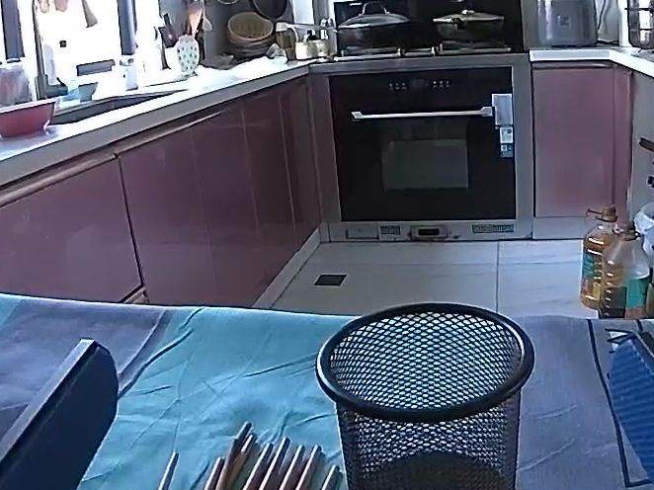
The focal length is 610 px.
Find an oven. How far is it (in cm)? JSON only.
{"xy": [418, 144], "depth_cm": 248.0}
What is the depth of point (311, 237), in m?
2.586
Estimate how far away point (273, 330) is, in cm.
43.4
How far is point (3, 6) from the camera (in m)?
1.619
